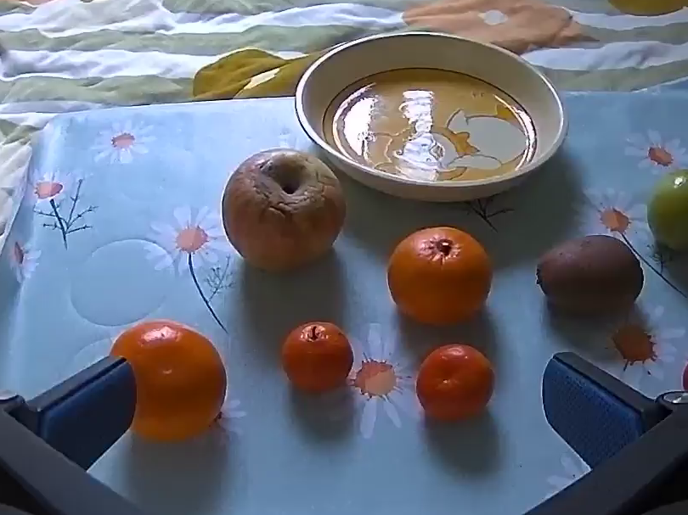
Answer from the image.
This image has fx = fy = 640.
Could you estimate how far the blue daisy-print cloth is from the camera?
about 40.6 cm
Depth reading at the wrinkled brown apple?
about 34.5 cm
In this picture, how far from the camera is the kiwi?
about 34.1 cm
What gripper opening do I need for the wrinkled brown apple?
about 7.0 cm
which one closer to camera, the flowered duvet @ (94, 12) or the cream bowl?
the cream bowl
